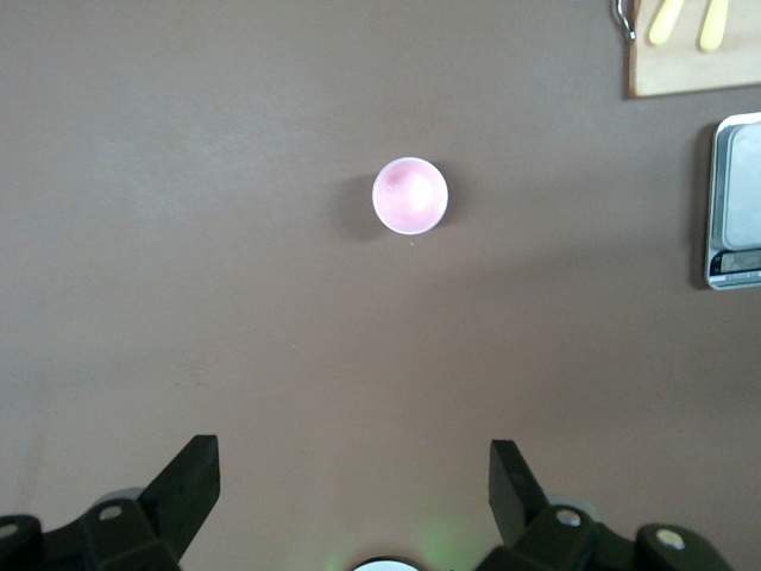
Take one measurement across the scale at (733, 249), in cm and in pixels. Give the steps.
Actual size ≈ 20.5 cm
Edge pixels: (733, 115), (733, 288)
Size in the image = 288 - 115 = 173 px
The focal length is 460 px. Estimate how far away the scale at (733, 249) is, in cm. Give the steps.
Distance from the camera = focal length * actual size / size in the image = 460 * 20.5 / 173 = 54.5 cm
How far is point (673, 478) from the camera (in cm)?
66.1
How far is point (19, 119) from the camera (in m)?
0.52
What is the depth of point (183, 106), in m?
0.52
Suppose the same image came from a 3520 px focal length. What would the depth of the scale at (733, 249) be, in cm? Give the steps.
Distance from the camera = focal length * actual size / size in the image = 3520 * 20.5 / 173 = 417.1 cm
